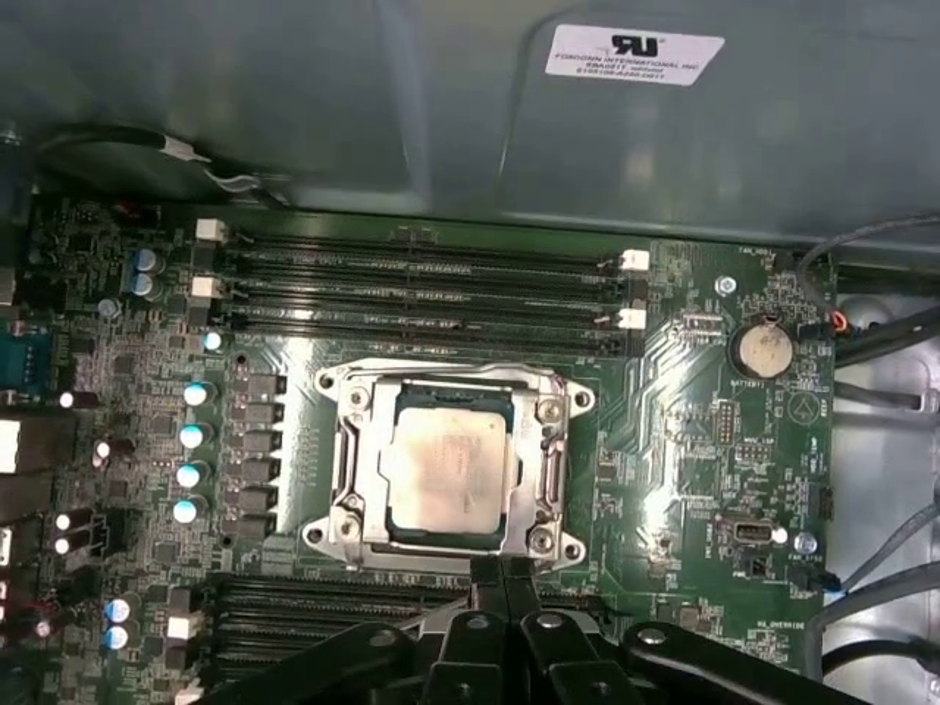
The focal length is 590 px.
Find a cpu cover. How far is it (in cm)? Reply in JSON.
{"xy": [550, 469], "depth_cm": 20.8}
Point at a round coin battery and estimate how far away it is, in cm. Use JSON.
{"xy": [765, 348], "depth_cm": 21.3}
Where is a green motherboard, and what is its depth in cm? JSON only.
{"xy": [692, 441], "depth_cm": 21.6}
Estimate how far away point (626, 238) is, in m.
0.22
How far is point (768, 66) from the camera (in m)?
0.11
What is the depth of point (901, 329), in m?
0.23
